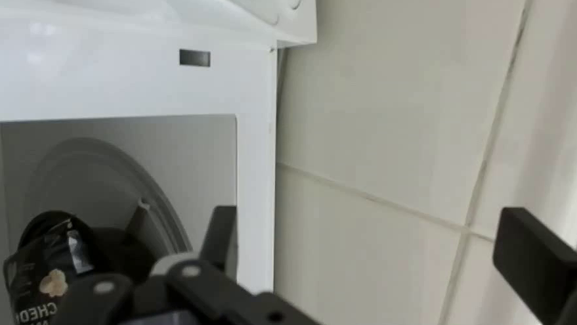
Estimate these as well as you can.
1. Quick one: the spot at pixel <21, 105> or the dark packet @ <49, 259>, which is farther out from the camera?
the dark packet @ <49, 259>
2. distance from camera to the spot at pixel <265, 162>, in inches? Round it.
13 in
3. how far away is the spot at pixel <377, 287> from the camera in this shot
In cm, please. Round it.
33 cm
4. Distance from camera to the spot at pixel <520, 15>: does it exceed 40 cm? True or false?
false
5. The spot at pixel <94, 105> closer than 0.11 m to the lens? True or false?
false
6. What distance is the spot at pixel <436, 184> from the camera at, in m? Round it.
0.30 m
